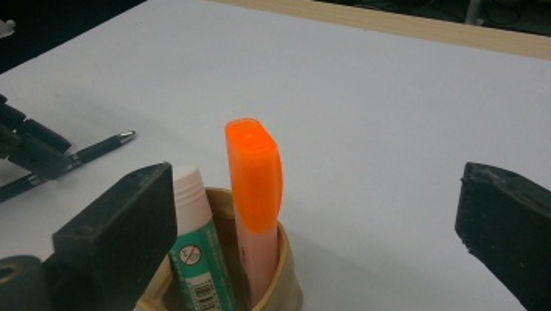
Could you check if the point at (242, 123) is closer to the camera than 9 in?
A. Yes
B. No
A
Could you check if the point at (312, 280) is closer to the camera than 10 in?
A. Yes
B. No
A
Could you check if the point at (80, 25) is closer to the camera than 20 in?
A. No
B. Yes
A
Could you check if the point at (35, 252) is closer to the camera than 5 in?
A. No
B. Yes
A
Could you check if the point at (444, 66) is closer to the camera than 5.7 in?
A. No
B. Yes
A
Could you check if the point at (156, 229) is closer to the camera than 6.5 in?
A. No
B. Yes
B
